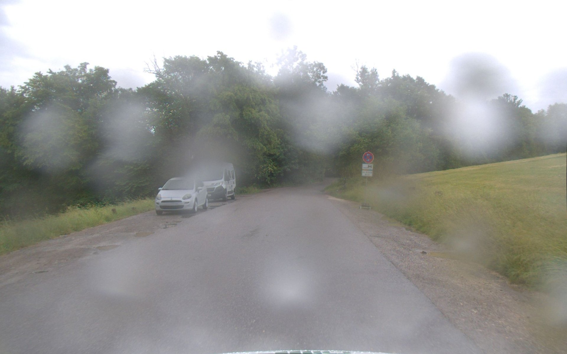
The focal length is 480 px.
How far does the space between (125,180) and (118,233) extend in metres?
37.3

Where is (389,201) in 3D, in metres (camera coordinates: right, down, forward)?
(4.95, 1.27, 23.36)

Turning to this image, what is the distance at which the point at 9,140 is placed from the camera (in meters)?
47.4

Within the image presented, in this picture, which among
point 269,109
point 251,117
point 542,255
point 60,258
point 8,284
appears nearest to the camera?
point 8,284

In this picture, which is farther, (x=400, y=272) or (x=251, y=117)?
(x=251, y=117)

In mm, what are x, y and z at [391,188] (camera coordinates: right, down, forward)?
(5310, 695, 24467)

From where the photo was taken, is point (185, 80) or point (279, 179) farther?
point (279, 179)

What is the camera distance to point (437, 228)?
45.2 ft

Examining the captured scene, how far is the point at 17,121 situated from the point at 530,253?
51834 mm

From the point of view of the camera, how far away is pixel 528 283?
7.59 meters

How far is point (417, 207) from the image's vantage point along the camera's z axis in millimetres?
17344

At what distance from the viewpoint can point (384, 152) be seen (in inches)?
1523

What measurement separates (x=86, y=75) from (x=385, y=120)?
118 ft

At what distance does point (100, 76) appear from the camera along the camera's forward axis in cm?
5445

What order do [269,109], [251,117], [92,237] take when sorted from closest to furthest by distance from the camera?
[92,237] < [251,117] < [269,109]

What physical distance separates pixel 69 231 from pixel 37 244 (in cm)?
259

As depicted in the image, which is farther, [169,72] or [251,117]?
[169,72]

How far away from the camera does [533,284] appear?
7.44m

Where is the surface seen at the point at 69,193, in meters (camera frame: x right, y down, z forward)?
(-23.09, 1.94, 50.29)

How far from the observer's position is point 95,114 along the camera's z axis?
163 ft

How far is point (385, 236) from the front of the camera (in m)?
12.4

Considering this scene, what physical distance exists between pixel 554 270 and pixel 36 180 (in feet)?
171

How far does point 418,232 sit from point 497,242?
4633 millimetres
